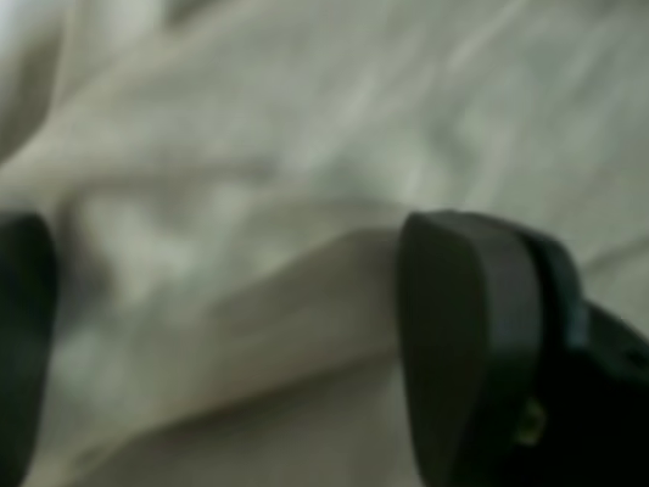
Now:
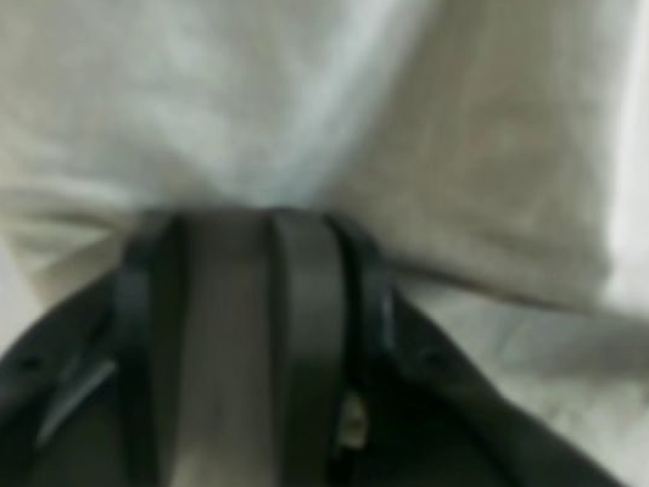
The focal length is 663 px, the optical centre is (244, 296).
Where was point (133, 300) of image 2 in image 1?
moved
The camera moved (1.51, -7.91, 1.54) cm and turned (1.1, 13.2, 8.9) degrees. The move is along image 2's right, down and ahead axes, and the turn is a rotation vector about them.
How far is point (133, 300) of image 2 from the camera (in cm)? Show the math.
Match in image 1: it moved, so can't triangulate
Estimated depth ≈ 8.8 cm
